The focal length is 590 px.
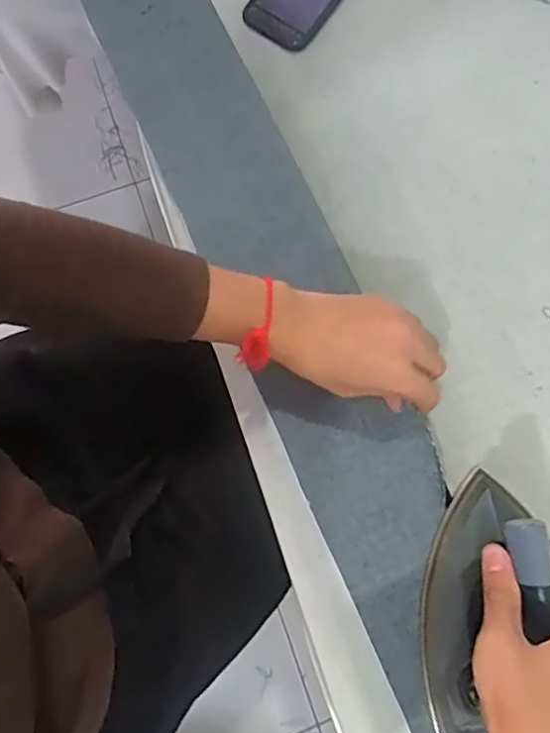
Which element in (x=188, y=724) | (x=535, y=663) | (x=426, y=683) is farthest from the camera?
(x=188, y=724)

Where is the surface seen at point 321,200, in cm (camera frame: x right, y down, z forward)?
(4.6, -16.5, 55.8)

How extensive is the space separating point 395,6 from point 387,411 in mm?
422

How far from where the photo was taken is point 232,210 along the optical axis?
55.3cm

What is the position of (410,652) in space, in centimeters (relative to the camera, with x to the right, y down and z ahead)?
(11.3, 23.1, 53.0)

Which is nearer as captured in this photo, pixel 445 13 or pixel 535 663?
pixel 535 663

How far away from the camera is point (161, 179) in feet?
1.827

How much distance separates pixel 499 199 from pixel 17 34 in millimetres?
592

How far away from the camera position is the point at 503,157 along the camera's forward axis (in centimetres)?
56.0

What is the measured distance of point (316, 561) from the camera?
529 millimetres

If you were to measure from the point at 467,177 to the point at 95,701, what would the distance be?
0.533 meters

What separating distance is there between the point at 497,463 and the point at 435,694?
7.34 inches

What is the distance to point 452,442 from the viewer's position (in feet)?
1.752

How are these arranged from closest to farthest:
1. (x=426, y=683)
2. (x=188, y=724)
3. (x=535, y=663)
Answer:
(x=535, y=663), (x=426, y=683), (x=188, y=724)

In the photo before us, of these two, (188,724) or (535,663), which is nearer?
(535,663)

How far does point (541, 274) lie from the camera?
1.807 feet

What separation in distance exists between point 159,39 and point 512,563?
57.2 cm

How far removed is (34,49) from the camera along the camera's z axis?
69.0cm

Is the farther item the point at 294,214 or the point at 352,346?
the point at 294,214

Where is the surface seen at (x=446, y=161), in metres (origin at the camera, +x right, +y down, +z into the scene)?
(0.171, -0.205, 0.555)

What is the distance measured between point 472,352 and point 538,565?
184mm

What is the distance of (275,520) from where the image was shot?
0.536 meters

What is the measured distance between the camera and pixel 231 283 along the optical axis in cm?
42.3
